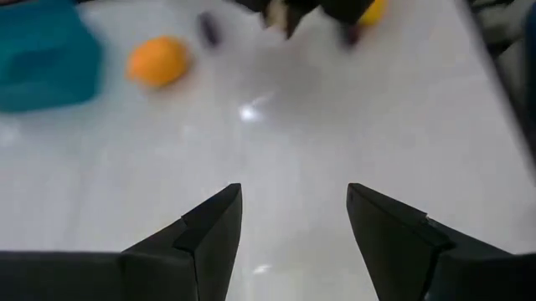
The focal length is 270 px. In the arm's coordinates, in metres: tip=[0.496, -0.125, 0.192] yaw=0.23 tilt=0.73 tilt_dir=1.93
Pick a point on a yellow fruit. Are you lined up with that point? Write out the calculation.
Yellow fruit: pixel (159, 62)
Where the gripper would land, going straight down: (301, 236)
Gap right in the image ≈ -0.161 m
Gap up in the image ≈ 0.199 m
Image right, in the arm's axes = (cos(yaw), sin(yaw)) = (cos(0.23), sin(0.23)) = (0.974, 0.228)
Image up, in the arm's axes = (-sin(yaw), cos(yaw)) = (-0.228, 0.974)
Move = gap right × image right + gap up × image up = -0.161 × (0.974, 0.228) + 0.199 × (-0.228, 0.974) = (-0.202, 0.157) m
New position = tip + move = (0.496, -0.125) + (-0.202, 0.157) = (0.294, 0.032) m
Distance to move = √((-0.202)² + 0.157²) = 0.256 m
Lined up (within 0.02 m)? 0.256 ≥ 0.02, so no
